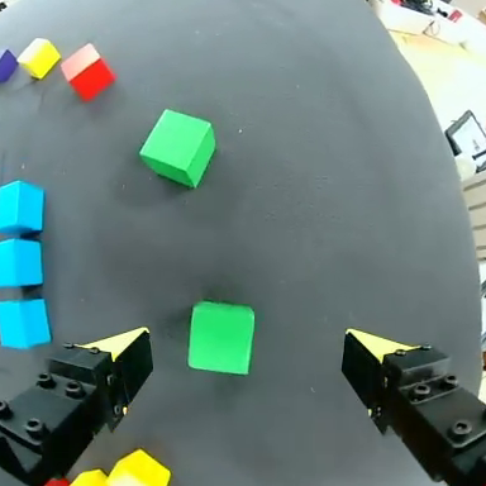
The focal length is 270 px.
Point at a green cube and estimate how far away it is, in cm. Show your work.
Pixel: (220, 337)
Opposite edges: (188, 334), (254, 341)
Apparent size = sqrt((254 - 188)^2 + (341 - 334)^2) = 66 px
Actual size ≈ 3.1 cm
Depth = focal length * actual size / apparent size = 270 * 3.1 / 66 = 12.7 cm
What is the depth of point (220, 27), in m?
0.177
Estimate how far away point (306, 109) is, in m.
0.166
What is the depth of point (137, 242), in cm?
15.2
